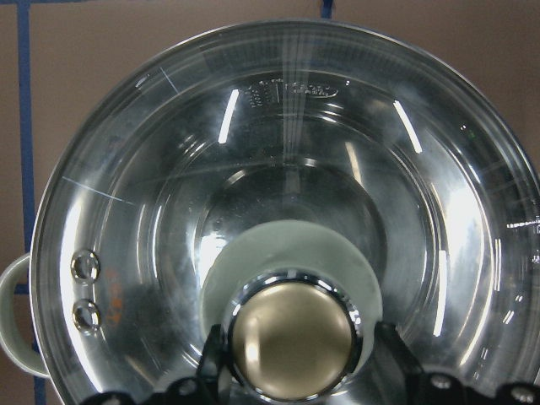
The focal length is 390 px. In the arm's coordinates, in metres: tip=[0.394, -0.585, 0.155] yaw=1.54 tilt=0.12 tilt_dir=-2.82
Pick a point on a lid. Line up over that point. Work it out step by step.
Lid: at (128, 231)
Going straight down, the gripper lands at: (300, 343)
Gap right in the picture ≈ -0.093 m
Gap up in the picture ≈ 0.043 m
Picture right, in the arm's axes = (cos(yaw), sin(yaw)) = (cos(1.54), sin(1.54)) = (0.031, 1.000)
Picture up, in the arm's axes = (-sin(yaw), cos(yaw)) = (-1.000, 0.031)
Move = gap right × picture right + gap up × picture up = -0.093 × (0.031, 1.000) + 0.043 × (-1.000, 0.031) = (-0.046, -0.092) m
Target = tip + move = (0.394, -0.585) + (-0.046, -0.092) = (0.348, -0.677) m
Length of the move = √((-0.046)² + (-0.092)²) = 0.103 m
Lined up to begin with (within 0.02 m)? 0.103 ≥ 0.02, so no
